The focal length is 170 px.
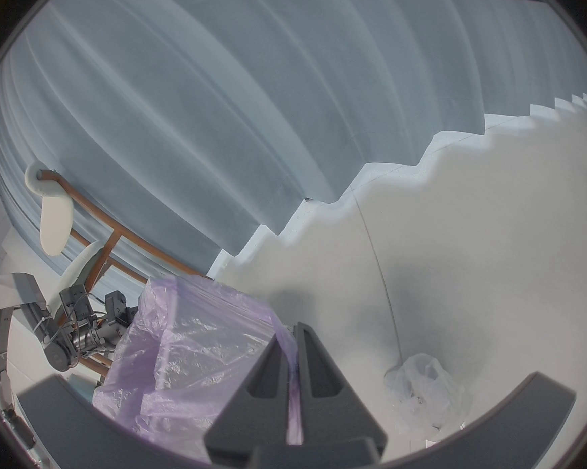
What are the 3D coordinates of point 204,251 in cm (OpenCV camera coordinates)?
(-35.0, 6.5, 63.3)

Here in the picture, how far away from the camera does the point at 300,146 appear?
1.036ft

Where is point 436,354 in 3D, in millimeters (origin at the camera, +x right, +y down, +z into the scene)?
(183, 152, 152)

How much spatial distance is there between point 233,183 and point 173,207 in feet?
0.71

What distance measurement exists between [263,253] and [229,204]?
189 millimetres

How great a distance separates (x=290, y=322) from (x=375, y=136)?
0.44 meters

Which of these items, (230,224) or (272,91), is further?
(230,224)

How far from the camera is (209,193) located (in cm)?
48.6

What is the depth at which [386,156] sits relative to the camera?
0.36m

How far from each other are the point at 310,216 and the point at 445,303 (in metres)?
0.39

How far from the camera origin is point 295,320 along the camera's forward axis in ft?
1.08

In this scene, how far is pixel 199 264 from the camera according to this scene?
623 millimetres

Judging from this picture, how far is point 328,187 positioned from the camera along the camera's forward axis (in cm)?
37.8

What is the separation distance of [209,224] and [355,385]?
1.738 ft

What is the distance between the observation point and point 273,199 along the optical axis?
1.458 feet

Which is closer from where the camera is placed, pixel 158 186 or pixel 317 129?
pixel 317 129

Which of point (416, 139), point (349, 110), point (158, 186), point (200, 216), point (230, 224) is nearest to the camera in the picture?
point (416, 139)

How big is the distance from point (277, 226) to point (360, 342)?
0.34 meters

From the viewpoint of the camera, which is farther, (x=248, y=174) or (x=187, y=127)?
(x=248, y=174)

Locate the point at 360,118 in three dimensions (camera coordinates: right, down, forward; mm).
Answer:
(145, -255, 325)

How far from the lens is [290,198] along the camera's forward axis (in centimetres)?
47.6

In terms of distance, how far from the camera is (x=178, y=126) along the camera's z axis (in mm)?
281

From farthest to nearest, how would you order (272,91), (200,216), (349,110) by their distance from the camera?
(200,216) → (349,110) → (272,91)
